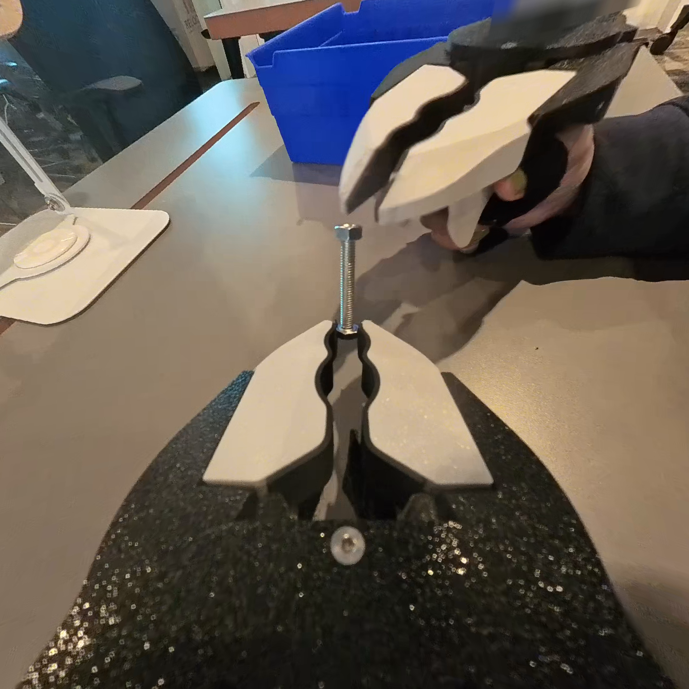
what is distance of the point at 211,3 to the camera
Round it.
290 centimeters

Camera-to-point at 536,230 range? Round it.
23 centimeters

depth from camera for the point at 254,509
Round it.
6 centimeters

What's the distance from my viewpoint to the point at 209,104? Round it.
56 centimeters

